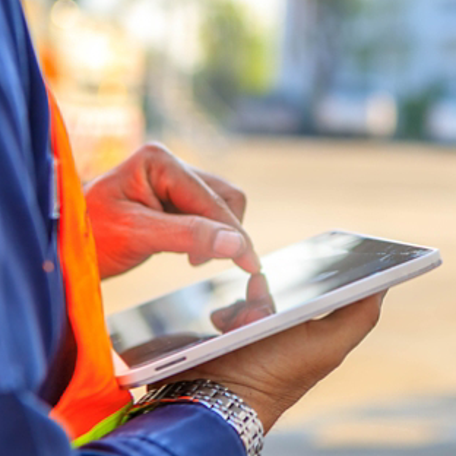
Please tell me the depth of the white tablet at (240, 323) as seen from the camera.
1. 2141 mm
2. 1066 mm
2. 1066 mm
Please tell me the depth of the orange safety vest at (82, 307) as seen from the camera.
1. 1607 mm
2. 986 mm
2. 986 mm
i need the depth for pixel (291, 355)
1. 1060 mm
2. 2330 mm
1. 1060 mm
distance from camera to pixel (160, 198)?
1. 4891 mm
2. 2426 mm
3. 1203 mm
3. 1203 mm
